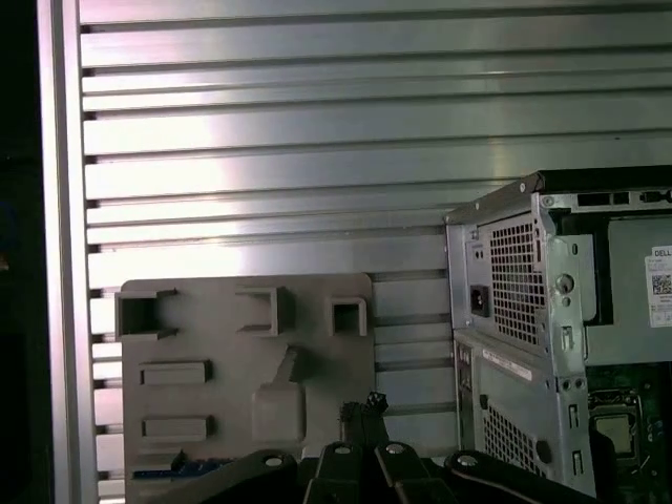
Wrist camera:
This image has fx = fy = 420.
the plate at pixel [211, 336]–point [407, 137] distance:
24.8 cm
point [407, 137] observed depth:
37.6 cm
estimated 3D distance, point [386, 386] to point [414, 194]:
17.3 cm
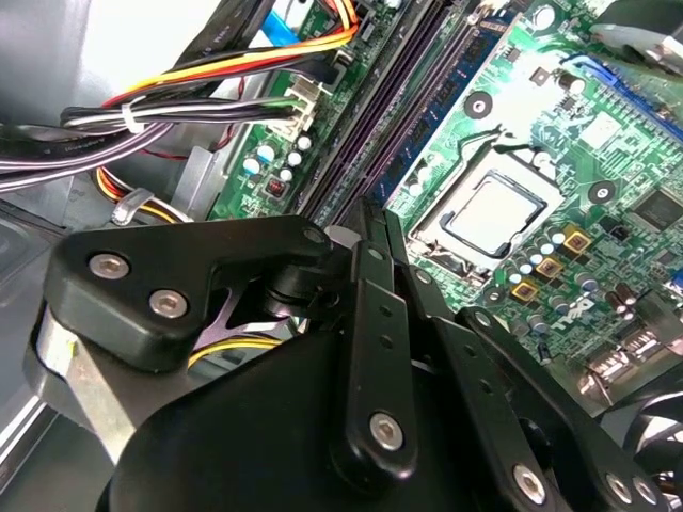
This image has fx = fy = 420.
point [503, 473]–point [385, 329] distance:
3.4 cm
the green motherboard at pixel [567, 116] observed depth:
18.1 cm
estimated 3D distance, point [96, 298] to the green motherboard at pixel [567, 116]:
19.0 cm
